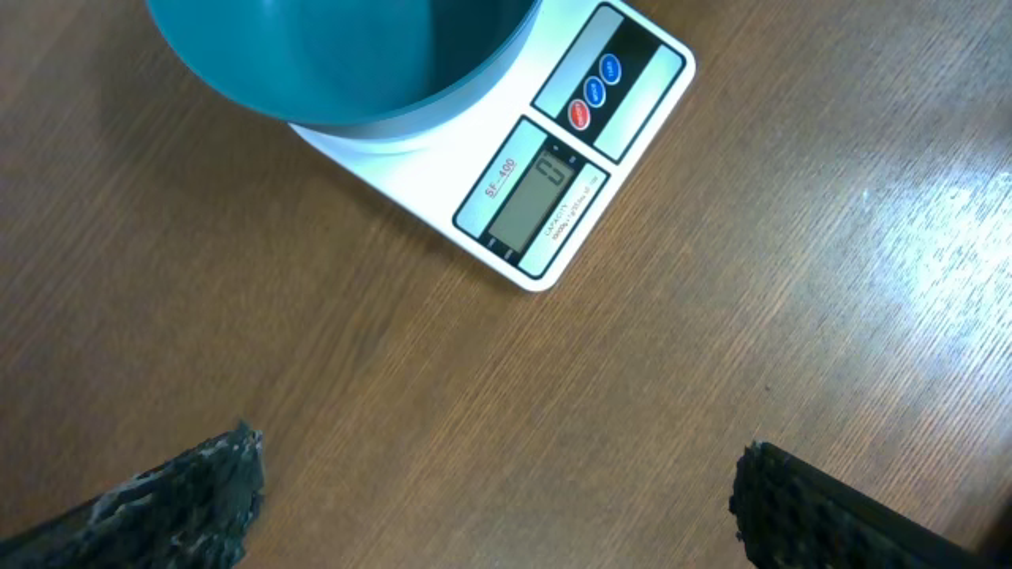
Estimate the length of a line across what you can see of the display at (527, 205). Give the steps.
True size ~ 5.1 cm
Edges: (504, 242), (558, 160)
Size in the image = sqrt((558 - 504)**2 + (242 - 160)**2) = 98 px
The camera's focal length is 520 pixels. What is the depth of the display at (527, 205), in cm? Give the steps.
Distance from the camera = focal length * true size / size in the image = 520 * 5.1 / 98 = 27.1 cm
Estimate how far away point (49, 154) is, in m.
0.310
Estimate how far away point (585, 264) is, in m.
0.280
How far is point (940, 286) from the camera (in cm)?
26.6
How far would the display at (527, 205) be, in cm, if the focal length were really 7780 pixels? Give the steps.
Distance from the camera = focal length * true size / size in the image = 7780 * 5.1 / 98 = 404.9 cm
